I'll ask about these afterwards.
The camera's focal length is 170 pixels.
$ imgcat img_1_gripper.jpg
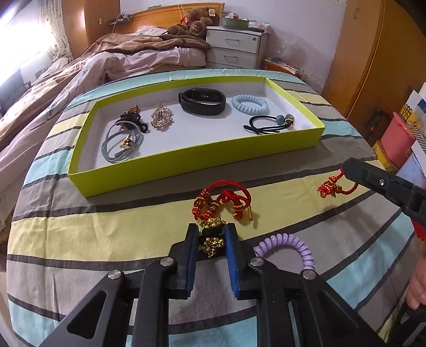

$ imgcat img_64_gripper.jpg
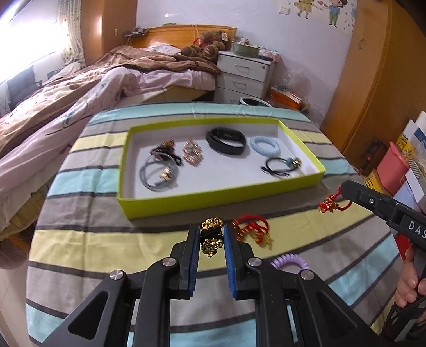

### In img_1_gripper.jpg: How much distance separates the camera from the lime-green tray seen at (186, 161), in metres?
0.144

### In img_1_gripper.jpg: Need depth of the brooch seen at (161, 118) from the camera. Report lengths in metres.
0.206

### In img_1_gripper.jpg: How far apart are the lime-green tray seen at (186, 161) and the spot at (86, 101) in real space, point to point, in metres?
0.301

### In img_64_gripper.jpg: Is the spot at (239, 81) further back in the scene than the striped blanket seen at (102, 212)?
yes

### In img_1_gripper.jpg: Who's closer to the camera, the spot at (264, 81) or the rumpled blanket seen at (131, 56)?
spot at (264, 81)

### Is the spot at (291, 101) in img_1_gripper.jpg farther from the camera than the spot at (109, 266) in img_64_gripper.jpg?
yes

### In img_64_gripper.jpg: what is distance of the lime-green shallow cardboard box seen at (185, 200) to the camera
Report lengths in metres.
0.172

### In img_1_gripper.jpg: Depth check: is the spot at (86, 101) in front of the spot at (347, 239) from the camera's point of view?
no

